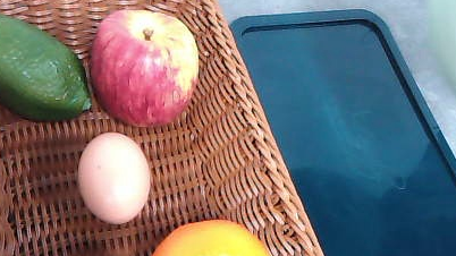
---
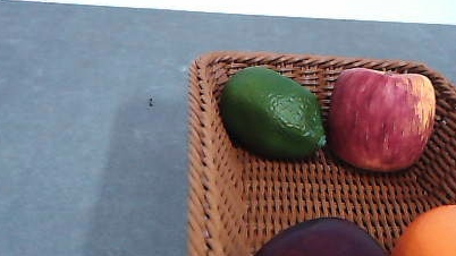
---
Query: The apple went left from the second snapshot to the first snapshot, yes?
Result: yes
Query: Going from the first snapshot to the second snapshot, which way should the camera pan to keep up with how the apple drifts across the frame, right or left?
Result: right
